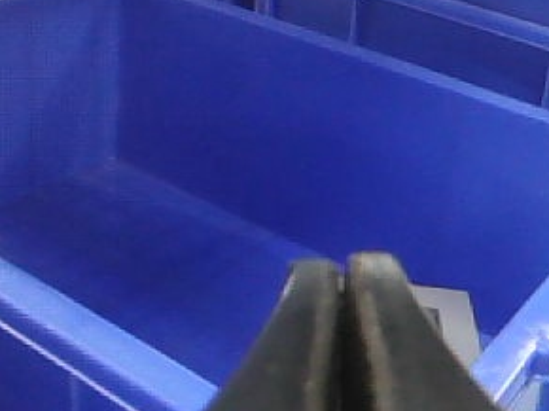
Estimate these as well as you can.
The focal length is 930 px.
Prompt: Can you tell if point (159, 374) is more than 0.6 m away from the camera?
Response: No.

Prompt: Can you tell if point (301, 345) is more than 0.06 m away from the camera?
Response: Yes.

Prompt: Can you tell if point (152, 167) is more than 0.4 m away from the camera?
Response: Yes.

Prompt: Can you tell if point (267, 33) is more than 0.28 m away from the camera?
Response: Yes.

Prompt: Can you tell if point (328, 252) is more than 1 m away from the camera?
Response: No.

Prompt: Can you tell if point (8, 277) is more than 0.86 m away from the camera?
Response: No.

